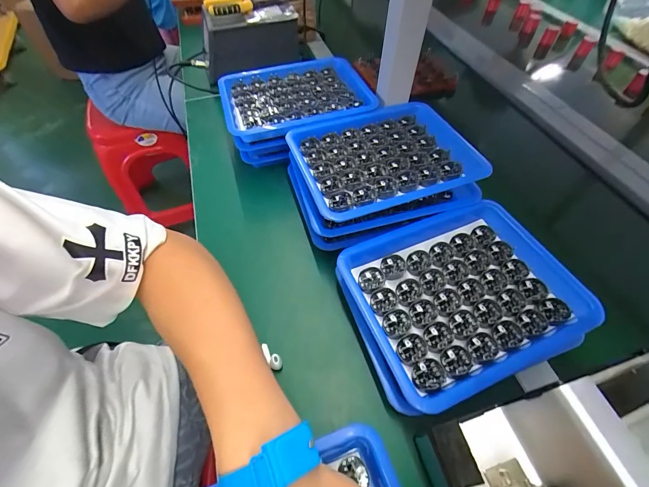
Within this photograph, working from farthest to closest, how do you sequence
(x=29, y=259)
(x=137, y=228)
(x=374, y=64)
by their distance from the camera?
(x=374, y=64), (x=137, y=228), (x=29, y=259)

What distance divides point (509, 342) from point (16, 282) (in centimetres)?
40.3

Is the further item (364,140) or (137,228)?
(364,140)

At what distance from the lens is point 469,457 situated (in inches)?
8.26

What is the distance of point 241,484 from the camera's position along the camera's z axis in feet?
0.638

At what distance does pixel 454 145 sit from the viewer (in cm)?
39.4

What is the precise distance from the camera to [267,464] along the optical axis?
193 millimetres

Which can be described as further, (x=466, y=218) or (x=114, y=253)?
(x=466, y=218)

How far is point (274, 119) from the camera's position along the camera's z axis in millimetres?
443

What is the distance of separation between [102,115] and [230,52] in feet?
1.906

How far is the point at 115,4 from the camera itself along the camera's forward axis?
734mm

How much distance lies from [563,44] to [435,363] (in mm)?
990

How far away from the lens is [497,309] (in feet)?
1.010

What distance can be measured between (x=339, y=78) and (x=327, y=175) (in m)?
0.225

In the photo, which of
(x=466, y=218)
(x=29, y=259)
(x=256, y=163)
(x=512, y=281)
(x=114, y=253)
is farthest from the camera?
(x=256, y=163)

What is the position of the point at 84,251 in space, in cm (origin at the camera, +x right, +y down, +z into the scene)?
(-18.3, 0.6, 24.3)

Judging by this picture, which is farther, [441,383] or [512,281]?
[512,281]

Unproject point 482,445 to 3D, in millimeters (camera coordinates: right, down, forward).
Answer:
(110, 139, 213)

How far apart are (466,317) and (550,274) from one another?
0.103 m

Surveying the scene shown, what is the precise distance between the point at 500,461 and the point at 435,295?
0.146 meters

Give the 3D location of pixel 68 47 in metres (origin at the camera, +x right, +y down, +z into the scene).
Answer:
(-0.617, -0.476, 0.760)

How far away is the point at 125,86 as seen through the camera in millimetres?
855

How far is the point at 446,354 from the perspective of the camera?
0.931ft
